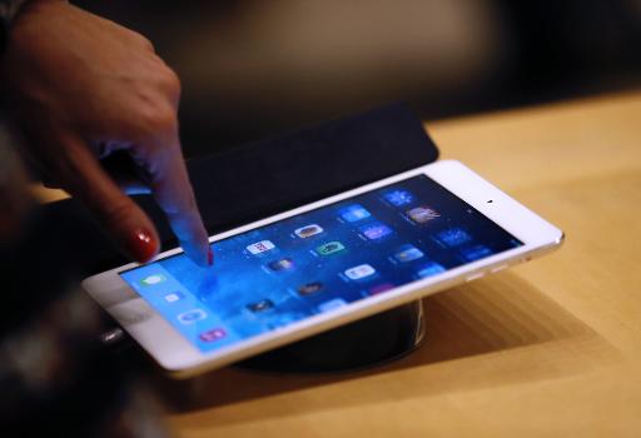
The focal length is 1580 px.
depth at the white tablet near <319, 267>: 25.7 inches
